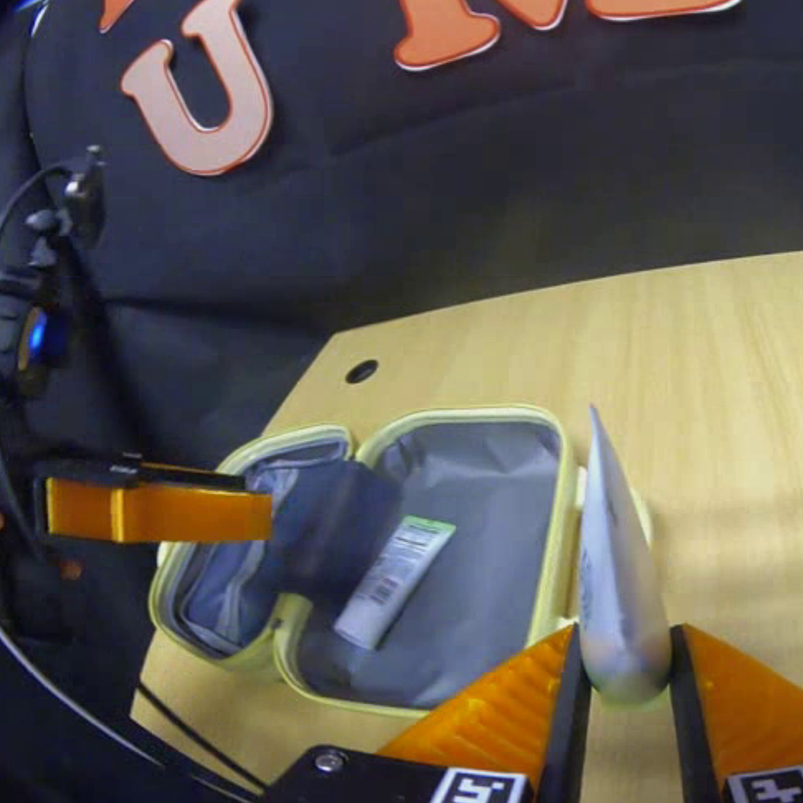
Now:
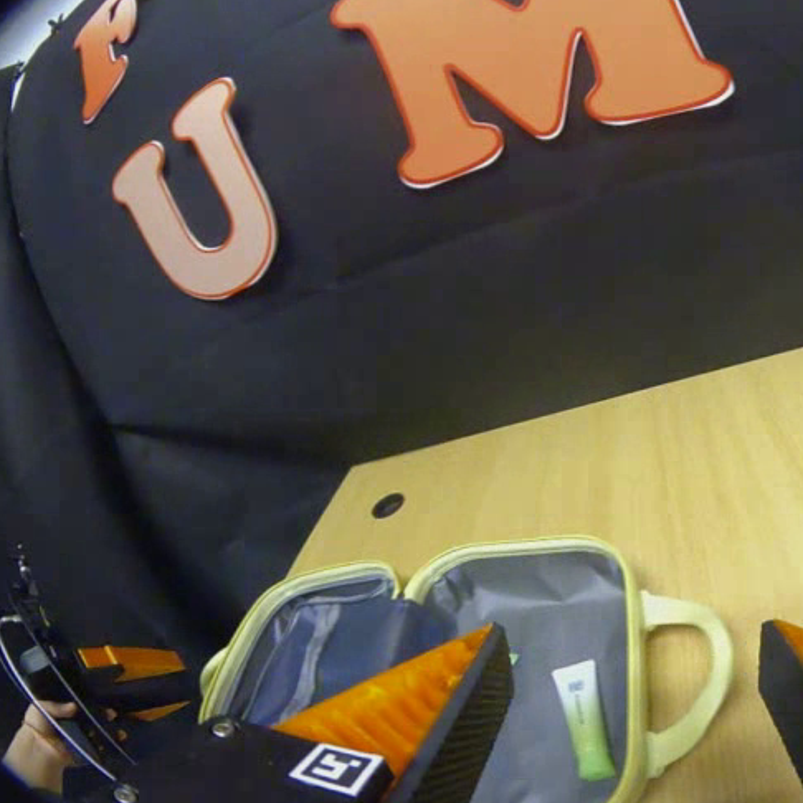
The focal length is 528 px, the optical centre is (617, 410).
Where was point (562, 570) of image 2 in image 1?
[510, 441]
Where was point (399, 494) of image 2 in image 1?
[373, 361]
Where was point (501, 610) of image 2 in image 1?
[448, 479]
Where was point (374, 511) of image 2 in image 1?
[347, 377]
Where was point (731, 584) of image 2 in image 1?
[671, 474]
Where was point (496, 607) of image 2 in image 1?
[444, 475]
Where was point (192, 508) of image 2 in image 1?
[177, 381]
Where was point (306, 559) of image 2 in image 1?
[277, 423]
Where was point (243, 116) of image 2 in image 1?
[250, 14]
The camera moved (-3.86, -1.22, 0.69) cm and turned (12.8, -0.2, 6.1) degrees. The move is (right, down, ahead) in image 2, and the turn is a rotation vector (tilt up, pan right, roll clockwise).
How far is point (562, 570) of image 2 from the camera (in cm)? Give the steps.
In image 1: (510, 441)
Lens distortion: too large to triangulate
Depth: about 43.6 cm
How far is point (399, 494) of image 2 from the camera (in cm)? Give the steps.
In image 1: (373, 361)
Lens distortion: too large to triangulate
Depth: about 69.0 cm
